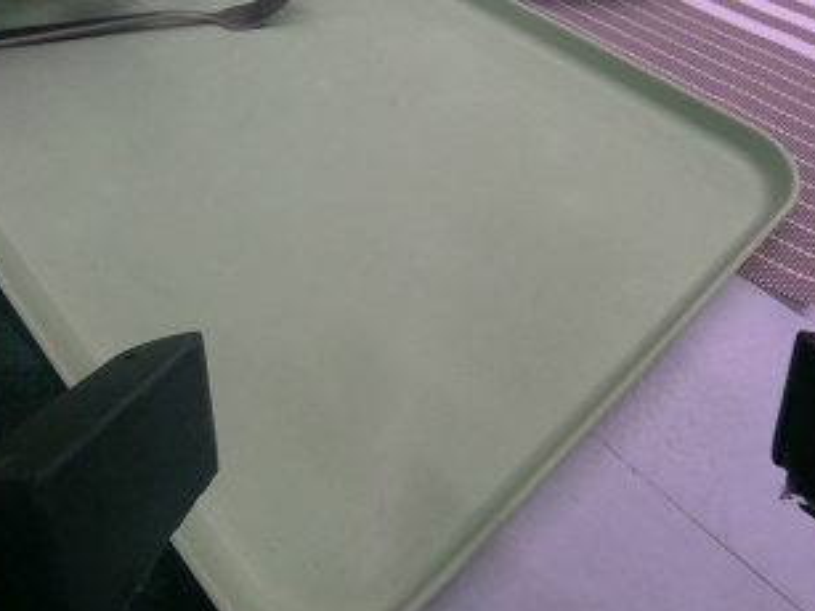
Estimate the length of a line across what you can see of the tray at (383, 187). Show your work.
Actual span ≈ 26.6 cm
Opposite edges: (68, 381), (577, 38)
Span in the image = sqrt((577 - 68)^2 + (381 - 38)^2) = 614 px
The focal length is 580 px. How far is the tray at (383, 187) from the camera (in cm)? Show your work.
Distance from the camera = focal length * actual span / span in the image = 580 * 26.6 / 614 = 25.1 cm
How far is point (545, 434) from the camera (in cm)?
18.6
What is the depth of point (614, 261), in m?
0.222
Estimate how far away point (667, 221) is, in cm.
23.2
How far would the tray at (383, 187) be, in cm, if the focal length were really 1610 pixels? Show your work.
Distance from the camera = focal length * actual span / span in the image = 1610 * 26.6 / 614 = 69.7 cm
